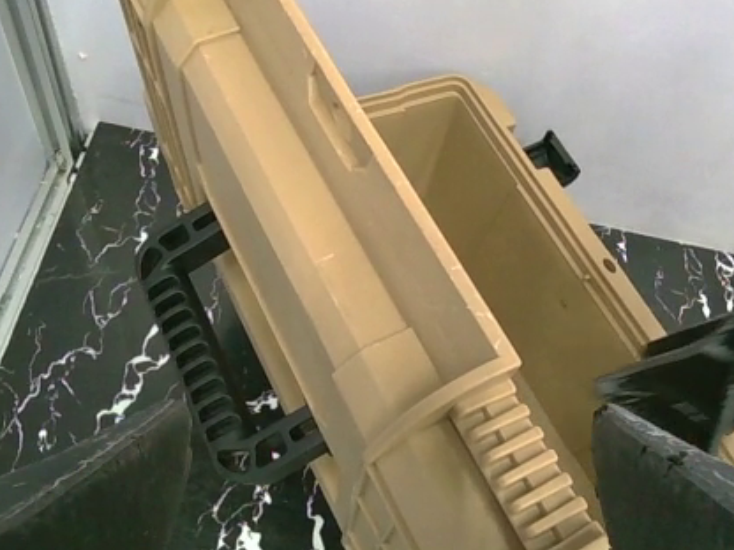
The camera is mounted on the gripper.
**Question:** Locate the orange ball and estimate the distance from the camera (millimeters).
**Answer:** Not visible

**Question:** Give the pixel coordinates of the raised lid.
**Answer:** (411,427)

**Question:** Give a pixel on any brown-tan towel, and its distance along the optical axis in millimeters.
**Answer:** No brown-tan towel in this image

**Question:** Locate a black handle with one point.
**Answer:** (209,356)

